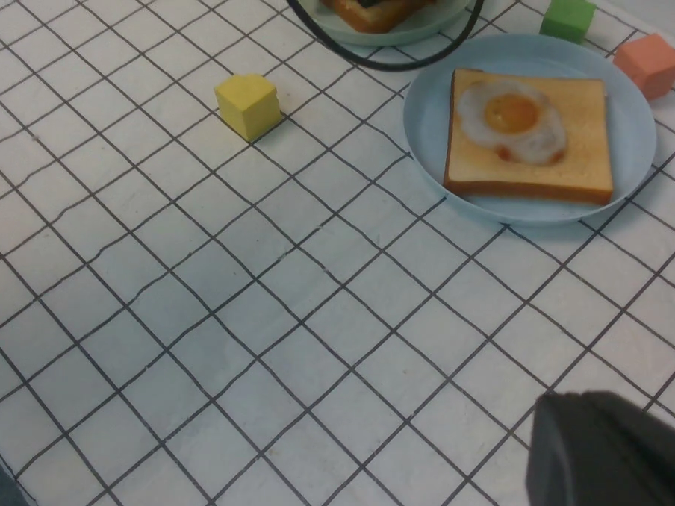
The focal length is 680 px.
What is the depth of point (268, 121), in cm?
54.3
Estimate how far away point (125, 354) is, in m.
0.46
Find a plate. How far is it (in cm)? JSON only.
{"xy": [512, 53], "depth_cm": 56.7}
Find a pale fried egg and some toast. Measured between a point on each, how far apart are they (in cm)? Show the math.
Pale fried egg: at (508, 114), depth: about 50.8 cm
Toast: at (482, 174), depth: about 49.0 cm
Gap across the image: about 5.3 cm
Depth gap = 50.8 - 49.0 = 1.8 cm
Distance = sqrt(gap across the image^2 + depth gap^2) = sqrt(5.3^2 + 1.8^2) = 5.6 cm
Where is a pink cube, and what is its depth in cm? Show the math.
Location: (648, 58)
Opposite edges: (631, 42), (672, 85)
Apparent span = sqrt((672 - 631)^2 + (85 - 42)^2) = 59 px
Physical span: about 4.7 cm
Depth = focal length * physical span / apparent span = 680 * 4.7 / 59 = 54.2 cm
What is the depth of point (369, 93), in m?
0.56
